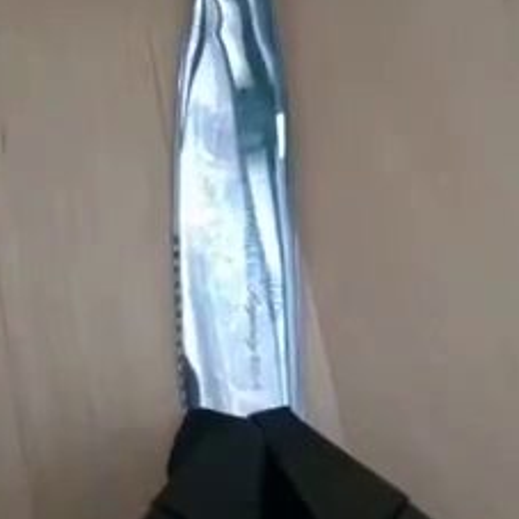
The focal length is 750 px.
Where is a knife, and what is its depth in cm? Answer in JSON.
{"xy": [234, 250], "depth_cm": 9.9}
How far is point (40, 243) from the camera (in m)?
0.099
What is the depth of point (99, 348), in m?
0.097
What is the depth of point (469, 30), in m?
0.117
